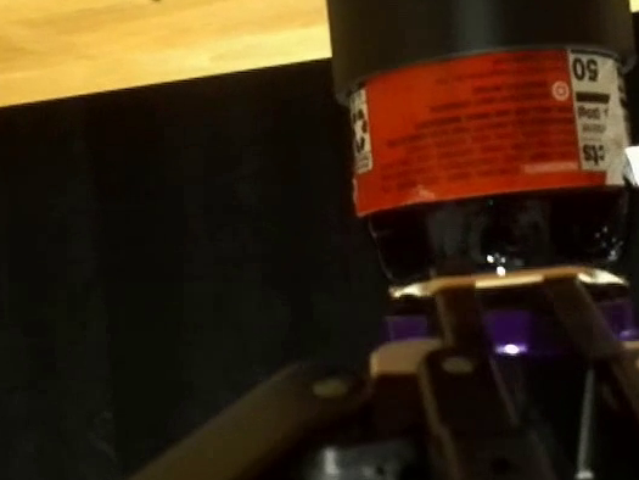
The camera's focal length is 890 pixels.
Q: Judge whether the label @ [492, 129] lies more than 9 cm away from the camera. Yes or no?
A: Yes
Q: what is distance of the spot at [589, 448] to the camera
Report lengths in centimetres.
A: Approximately 14.2 cm
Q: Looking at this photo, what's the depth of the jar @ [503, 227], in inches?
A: Approximately 8.3 in
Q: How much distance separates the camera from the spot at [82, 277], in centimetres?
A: Approximately 80.0 cm
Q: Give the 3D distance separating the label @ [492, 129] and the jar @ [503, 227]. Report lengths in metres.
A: Approximately 0.023 m
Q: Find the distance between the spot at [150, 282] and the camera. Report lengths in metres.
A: Approximately 0.781 m
